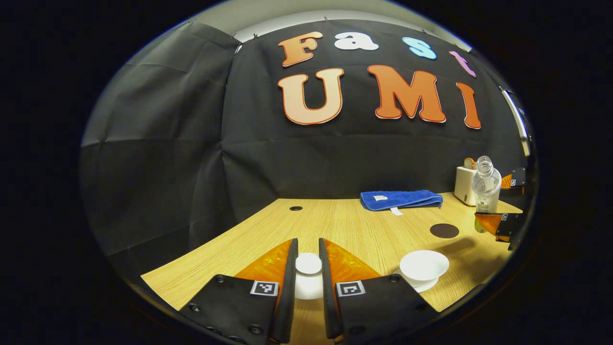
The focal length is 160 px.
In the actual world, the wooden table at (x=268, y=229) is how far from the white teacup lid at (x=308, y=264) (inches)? 16.1
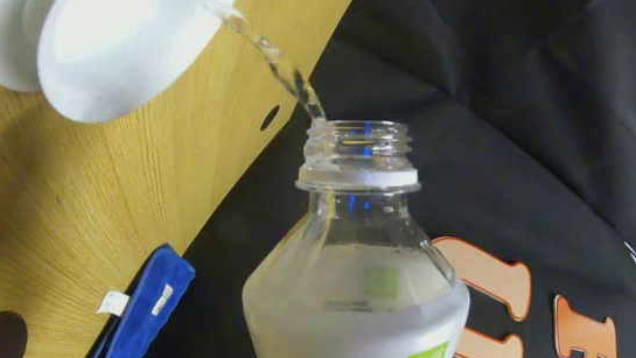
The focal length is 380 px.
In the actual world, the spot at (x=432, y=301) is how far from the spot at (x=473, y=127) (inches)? 36.1
